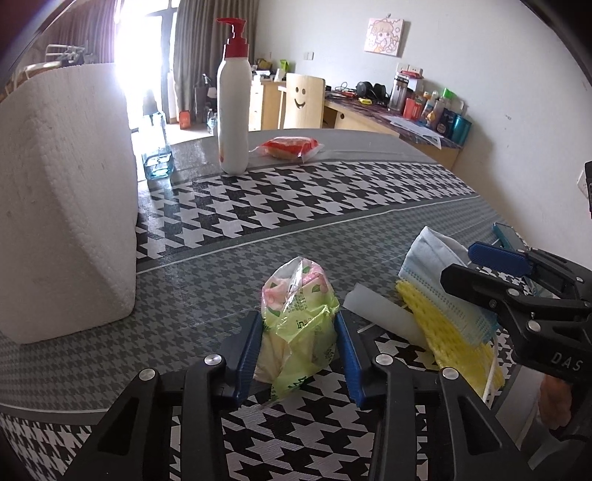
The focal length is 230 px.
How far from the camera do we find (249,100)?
204mm

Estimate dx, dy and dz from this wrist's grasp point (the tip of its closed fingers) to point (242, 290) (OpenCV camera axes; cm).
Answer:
(-3.8, -1.2, 2.5)

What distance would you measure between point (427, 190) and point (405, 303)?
0.242 m

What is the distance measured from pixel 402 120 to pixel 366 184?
2.541ft

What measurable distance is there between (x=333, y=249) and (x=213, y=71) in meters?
3.588

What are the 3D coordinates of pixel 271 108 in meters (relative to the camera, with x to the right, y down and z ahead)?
(-0.196, -1.114, 1.440)

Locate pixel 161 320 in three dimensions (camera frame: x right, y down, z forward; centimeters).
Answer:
(-9.2, 4.2, 12.9)

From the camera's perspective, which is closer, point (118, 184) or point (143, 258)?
point (118, 184)

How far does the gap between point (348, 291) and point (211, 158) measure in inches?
10.29

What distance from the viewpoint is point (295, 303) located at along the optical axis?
11.6cm

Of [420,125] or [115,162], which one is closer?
[115,162]

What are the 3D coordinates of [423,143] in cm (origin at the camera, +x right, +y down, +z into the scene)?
(40.9, -37.1, 59.3)

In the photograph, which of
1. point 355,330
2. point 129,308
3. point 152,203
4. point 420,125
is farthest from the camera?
point 420,125

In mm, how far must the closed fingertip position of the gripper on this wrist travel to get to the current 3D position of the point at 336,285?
49

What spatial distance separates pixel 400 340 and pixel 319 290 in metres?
0.077

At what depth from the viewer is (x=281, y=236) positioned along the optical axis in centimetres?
19.6

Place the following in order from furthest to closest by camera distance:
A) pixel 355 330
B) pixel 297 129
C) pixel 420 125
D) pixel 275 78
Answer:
pixel 275 78, pixel 420 125, pixel 297 129, pixel 355 330

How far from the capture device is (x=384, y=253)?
0.199 m

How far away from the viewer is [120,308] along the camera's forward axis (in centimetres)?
11.3

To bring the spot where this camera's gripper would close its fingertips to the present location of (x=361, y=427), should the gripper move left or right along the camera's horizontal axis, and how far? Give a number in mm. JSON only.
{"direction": "right", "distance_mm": 37}

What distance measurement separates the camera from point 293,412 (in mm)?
106

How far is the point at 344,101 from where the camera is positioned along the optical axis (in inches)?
33.55

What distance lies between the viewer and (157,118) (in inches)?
7.73

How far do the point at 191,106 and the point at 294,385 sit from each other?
354.6 cm

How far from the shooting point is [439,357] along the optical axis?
0.363ft

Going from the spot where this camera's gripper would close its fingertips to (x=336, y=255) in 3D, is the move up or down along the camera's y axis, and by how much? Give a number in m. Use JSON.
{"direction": "up", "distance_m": 0.037}

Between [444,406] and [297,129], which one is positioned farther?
[297,129]
